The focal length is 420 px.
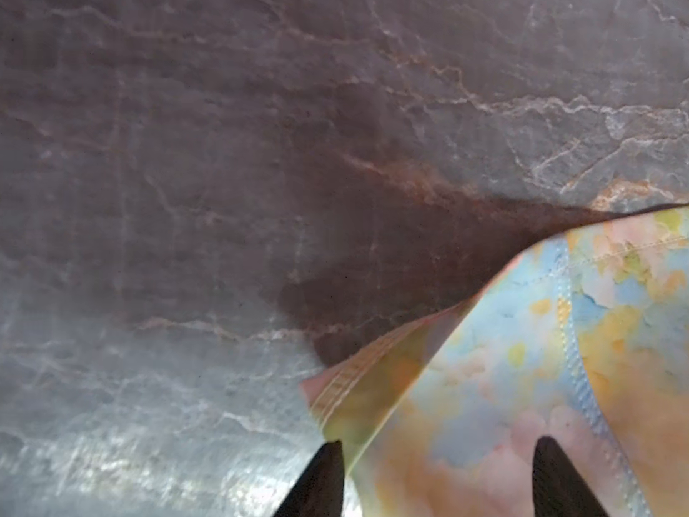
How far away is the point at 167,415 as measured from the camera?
0.449ft

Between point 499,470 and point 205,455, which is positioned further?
point 205,455

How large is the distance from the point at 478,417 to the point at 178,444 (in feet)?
0.283

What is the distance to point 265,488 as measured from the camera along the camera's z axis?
0.473 feet

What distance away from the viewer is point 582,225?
0.467 feet

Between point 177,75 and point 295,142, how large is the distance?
0.110ft

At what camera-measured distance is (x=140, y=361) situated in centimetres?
13.4

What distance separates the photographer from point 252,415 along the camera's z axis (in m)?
0.140

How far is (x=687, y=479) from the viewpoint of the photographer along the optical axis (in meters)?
0.114

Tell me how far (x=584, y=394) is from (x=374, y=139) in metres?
0.102

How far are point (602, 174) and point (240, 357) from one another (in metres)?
0.138

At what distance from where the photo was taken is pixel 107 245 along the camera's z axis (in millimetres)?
128

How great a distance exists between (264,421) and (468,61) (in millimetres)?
124

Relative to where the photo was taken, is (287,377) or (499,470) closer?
(499,470)

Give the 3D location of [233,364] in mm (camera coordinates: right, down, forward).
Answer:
(-30, 28, 137)

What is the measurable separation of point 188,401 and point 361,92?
0.321 ft

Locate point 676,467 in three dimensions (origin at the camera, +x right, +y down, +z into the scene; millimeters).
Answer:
(102, 61, 116)

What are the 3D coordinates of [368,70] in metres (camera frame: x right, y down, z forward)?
(0.008, -0.054, 0.127)

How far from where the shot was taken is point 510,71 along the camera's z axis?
0.432 feet

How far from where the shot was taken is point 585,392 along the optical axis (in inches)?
4.99
